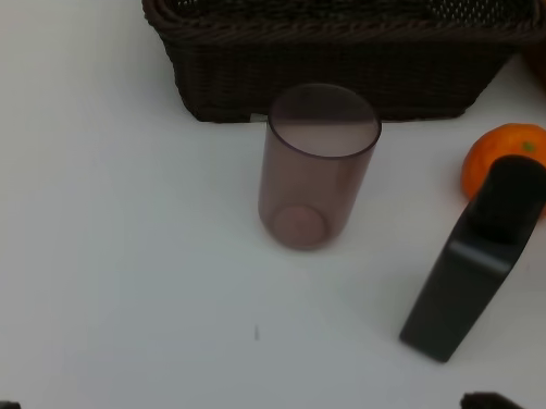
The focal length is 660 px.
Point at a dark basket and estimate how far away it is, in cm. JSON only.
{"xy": [347, 48], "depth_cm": 45.4}
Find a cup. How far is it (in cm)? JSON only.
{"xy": [317, 168], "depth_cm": 38.6}
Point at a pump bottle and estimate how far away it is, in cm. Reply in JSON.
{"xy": [478, 270], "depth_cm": 33.9}
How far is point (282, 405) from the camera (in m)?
0.391
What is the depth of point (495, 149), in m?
0.467
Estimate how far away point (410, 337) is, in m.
0.407
